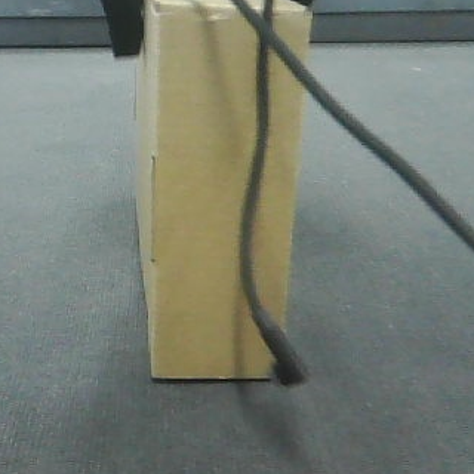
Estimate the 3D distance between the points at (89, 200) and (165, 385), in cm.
25.5
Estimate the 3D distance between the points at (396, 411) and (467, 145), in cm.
41.1
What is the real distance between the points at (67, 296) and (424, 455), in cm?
19.7
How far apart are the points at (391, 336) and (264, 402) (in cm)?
8.6
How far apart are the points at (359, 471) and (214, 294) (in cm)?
8.4
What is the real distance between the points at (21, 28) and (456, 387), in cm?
87.1
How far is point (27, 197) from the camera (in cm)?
53.9
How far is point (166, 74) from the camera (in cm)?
25.8
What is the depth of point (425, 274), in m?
0.41
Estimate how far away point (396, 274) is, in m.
0.41
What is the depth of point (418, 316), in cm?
36.4
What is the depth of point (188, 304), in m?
0.29
